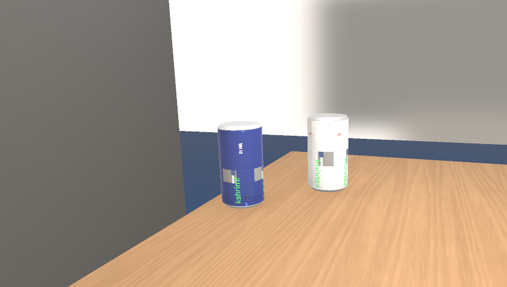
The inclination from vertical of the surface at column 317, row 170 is 0 degrees.
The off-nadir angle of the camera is 79 degrees.
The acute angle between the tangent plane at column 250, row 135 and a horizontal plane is 90 degrees.
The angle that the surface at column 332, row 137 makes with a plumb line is 0 degrees.
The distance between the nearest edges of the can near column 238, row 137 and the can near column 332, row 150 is 8.7 centimeters.
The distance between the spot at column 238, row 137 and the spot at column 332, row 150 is 15.9 centimeters.
